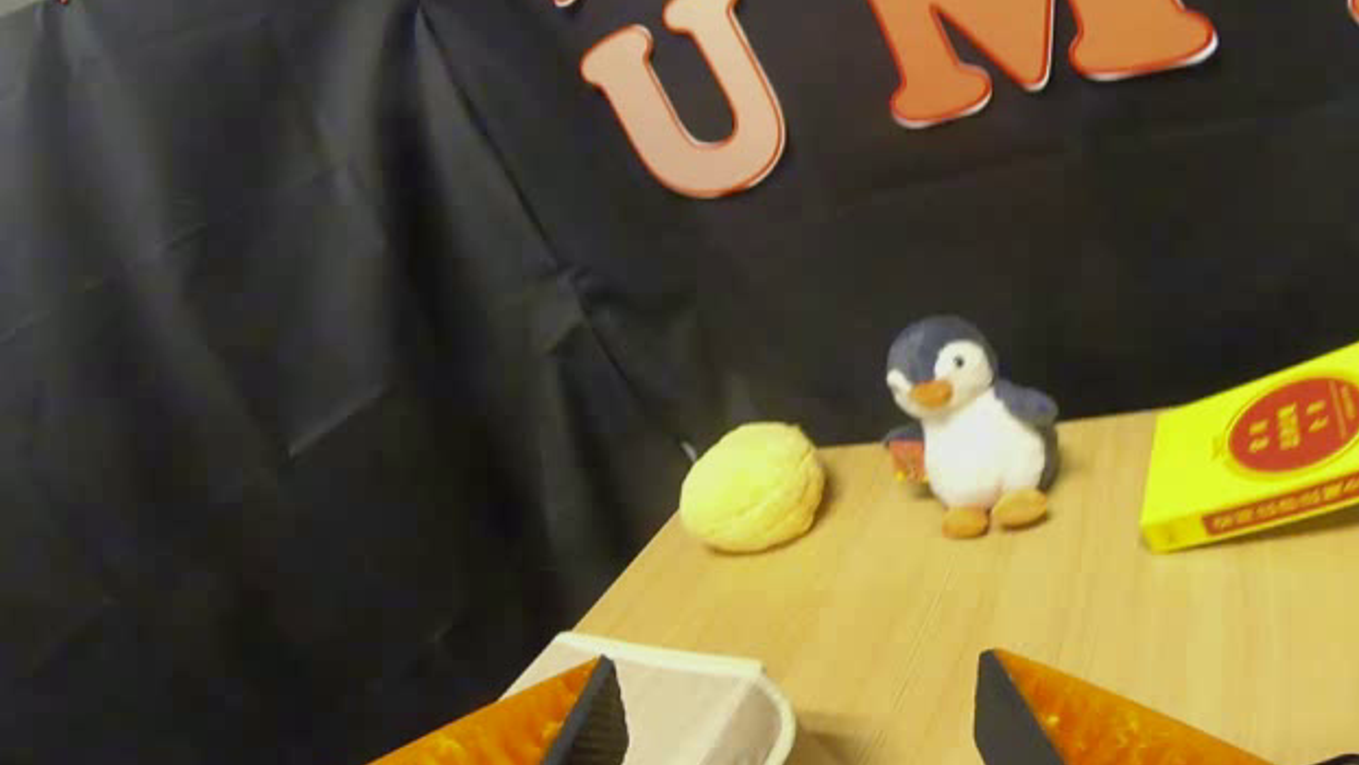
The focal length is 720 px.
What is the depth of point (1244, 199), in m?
0.618
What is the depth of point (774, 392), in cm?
112.5
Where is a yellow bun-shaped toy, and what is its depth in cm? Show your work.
Pixel: (752, 490)
Edges: (682, 487), (822, 487)
Size in the image = 822 - 682 = 140 px
True size ~ 15.7 cm
Distance = focal length * true size / size in the image = 720 * 15.7 / 140 = 80.7 cm
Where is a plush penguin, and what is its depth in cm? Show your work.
Pixel: (986, 425)
Edges: (905, 426), (1054, 426)
Size in the image = 1054 - 905 = 149 px
True size ~ 15.1 cm
Distance = focal length * true size / size in the image = 720 * 15.1 / 149 = 73.0 cm
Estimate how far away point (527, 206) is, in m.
1.151
